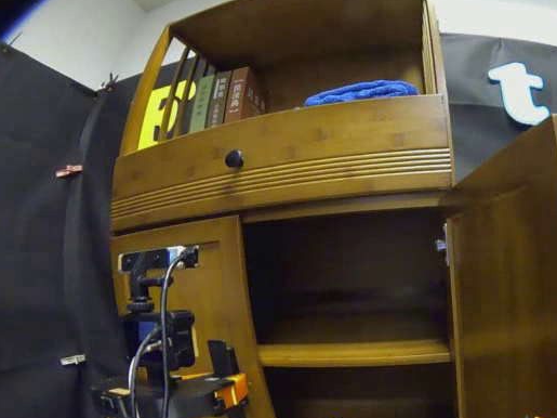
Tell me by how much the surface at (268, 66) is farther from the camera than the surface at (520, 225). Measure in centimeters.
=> 82.3 centimetres
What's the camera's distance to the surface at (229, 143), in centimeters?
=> 50.9 centimetres
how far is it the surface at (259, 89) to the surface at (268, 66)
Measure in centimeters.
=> 11.7 centimetres
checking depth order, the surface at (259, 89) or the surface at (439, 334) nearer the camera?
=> the surface at (439, 334)
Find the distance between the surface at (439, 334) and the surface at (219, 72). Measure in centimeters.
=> 97.8 centimetres
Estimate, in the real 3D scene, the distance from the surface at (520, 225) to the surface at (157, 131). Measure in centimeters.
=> 111.7 centimetres
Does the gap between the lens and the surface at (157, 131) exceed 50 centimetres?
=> yes
